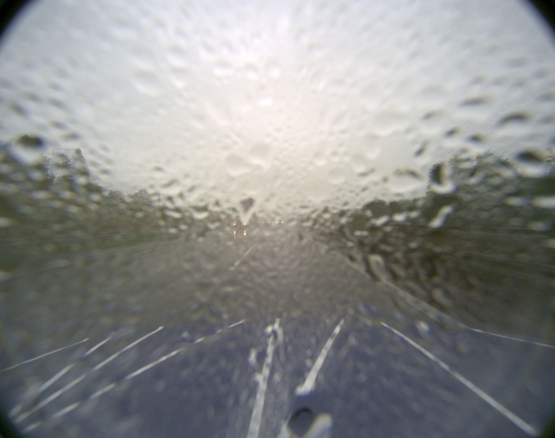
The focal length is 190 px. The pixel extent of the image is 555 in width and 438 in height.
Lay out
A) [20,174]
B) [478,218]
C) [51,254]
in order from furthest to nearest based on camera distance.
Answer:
[20,174] → [478,218] → [51,254]

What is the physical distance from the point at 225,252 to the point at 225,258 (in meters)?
1.82

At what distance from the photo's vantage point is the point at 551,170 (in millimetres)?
20100

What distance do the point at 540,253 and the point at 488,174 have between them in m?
36.9

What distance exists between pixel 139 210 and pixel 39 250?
48.8ft

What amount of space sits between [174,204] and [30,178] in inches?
3065

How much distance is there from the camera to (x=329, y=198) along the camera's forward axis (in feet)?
10.1

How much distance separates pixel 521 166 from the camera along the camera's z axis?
26.3 metres

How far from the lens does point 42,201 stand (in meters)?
17.0

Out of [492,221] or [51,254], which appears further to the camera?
[492,221]

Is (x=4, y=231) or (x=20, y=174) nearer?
(x=4, y=231)

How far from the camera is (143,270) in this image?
6.62 m

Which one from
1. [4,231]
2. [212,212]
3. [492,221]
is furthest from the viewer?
[212,212]

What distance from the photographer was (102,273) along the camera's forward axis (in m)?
6.35

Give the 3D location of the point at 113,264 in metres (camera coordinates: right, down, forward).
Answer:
(-6.65, 1.72, 7.84)

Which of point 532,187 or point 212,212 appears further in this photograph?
point 212,212

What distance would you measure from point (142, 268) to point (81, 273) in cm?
188

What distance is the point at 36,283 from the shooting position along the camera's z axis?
536 cm

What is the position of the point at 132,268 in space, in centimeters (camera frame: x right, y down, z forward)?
(-511, 167, 681)

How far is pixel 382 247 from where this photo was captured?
24.8ft

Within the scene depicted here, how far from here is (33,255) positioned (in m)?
9.82

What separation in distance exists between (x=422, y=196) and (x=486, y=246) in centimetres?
4447

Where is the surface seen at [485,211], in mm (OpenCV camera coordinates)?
(29939, -1354, 28204)
